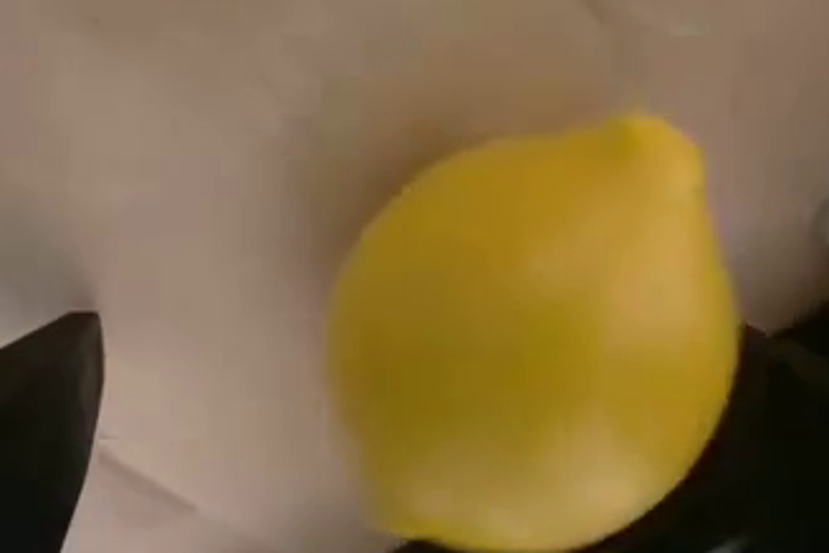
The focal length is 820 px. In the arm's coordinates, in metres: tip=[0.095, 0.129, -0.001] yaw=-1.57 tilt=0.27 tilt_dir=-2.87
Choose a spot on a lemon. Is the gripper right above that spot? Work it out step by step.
Lemon: pixel (532, 349)
Where the gripper would land: (393, 350)
Gap right in the image ≈ 0.011 m
Gap up in the image ≈ 0.017 m
Image right, in the arm's axes = (cos(yaw), sin(yaw)) = (cos(-1.57), sin(-1.57)) = (0.001, -1.000)
Image up, in the arm's axes = (-sin(yaw), cos(yaw)) = (1.000, 0.001)
Move = gap right × image right + gap up × image up = 0.011 × (0.001, -1.000) + 0.017 × (1.000, 0.001) = (0.017, -0.011) m
Target = tip + move = (0.095, 0.129) + (0.017, -0.011) = (0.112, 0.118) m
Distance to move = √(0.017² + (-0.011)²) = 0.02025 m
Lined up (within 0.02 m)? 0.02025 ≥ 0.02, so no
